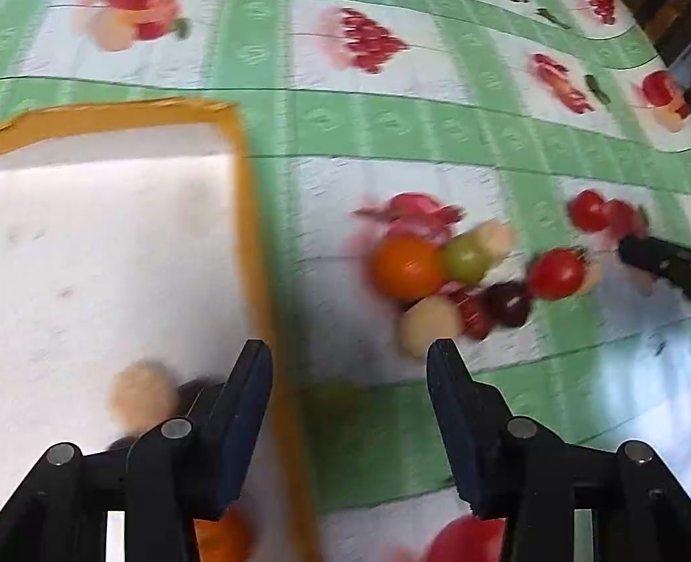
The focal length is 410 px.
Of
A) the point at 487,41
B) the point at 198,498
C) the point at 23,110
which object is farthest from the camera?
the point at 487,41

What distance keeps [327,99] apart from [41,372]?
0.779ft

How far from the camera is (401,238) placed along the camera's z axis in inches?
7.73

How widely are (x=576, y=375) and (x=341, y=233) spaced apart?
170mm

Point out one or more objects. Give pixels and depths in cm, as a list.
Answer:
- white tray (250, 207): 17.1 cm
- pale fruit (141, 396): 15.4 cm

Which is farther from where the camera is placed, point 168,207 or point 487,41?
point 487,41

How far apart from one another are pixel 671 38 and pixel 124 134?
200.9 cm

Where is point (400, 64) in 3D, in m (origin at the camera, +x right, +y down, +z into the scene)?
(0.044, -0.168, 0.286)

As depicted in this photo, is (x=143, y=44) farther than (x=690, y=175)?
No

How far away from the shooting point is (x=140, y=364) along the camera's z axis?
0.170m

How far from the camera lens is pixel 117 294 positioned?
177 millimetres

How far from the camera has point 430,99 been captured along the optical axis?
27.7 cm

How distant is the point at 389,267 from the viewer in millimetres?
191

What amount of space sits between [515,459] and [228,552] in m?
0.116

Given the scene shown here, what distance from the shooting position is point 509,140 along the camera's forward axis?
0.929 ft

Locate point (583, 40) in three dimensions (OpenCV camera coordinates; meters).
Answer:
(0.320, -0.312, 0.409)

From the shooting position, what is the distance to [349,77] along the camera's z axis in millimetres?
268

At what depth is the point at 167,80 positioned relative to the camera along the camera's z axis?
23.2 cm
